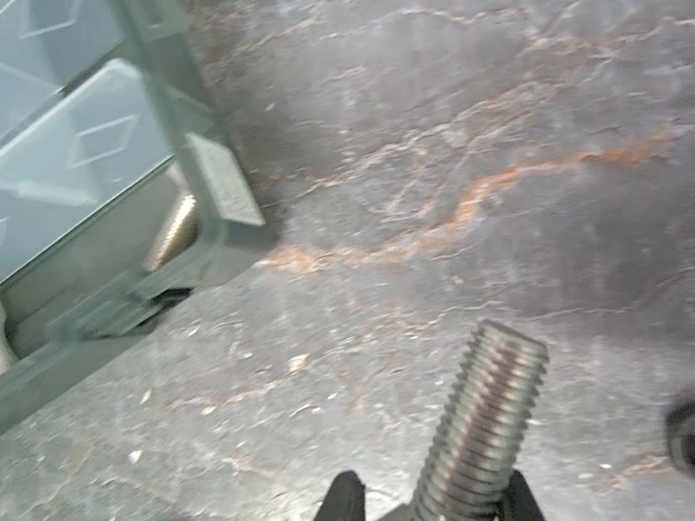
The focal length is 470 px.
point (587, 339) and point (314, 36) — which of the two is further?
point (314, 36)

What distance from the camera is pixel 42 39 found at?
0.230 m

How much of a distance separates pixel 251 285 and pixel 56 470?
128 millimetres

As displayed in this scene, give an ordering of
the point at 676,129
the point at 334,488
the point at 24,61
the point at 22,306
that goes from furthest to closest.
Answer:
1. the point at 22,306
2. the point at 24,61
3. the point at 676,129
4. the point at 334,488

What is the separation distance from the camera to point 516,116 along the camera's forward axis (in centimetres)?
17.3

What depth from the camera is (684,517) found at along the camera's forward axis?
5.71 inches

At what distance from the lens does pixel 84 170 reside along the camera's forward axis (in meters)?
0.213

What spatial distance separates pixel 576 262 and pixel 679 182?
45mm

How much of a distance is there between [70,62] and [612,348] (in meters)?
0.268

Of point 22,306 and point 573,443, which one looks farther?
point 22,306

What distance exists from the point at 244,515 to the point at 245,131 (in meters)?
0.154

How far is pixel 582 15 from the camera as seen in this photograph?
16.4 centimetres

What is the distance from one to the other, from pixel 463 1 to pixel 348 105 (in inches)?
2.45

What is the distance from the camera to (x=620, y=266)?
0.155m

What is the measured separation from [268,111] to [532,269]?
132mm

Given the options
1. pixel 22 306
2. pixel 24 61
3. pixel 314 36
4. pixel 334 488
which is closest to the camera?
pixel 334 488

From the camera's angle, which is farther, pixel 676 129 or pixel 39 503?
pixel 39 503

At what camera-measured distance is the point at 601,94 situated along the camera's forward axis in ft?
0.526

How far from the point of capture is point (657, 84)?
0.152 meters

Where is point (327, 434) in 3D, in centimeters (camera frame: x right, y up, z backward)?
(-0.6, -6.5, -19.8)

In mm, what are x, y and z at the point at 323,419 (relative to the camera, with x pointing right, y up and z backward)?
(-8, -60, -199)

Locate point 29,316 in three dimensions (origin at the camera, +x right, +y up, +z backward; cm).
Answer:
(-14.9, -2.4, -26.0)

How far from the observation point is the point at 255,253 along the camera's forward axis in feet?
0.656
